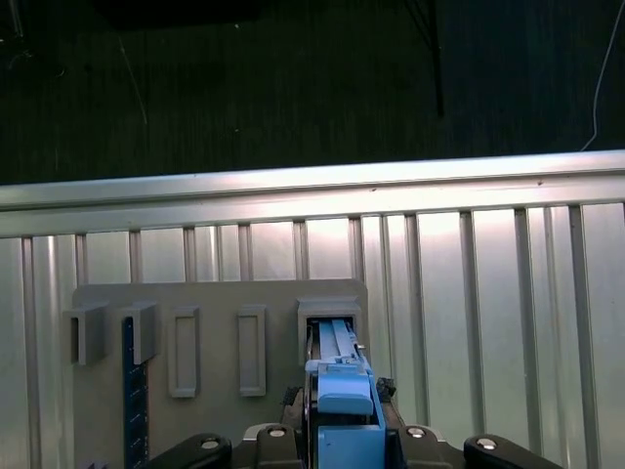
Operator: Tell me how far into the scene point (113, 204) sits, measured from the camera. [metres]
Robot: 0.275 m.
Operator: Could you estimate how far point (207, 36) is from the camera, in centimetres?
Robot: 107.5 cm.
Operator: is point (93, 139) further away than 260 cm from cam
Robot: No.
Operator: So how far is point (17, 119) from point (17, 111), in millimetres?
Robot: 22 mm.
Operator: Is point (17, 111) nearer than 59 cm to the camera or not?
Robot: No.
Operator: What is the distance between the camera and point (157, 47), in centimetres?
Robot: 107.5 cm.
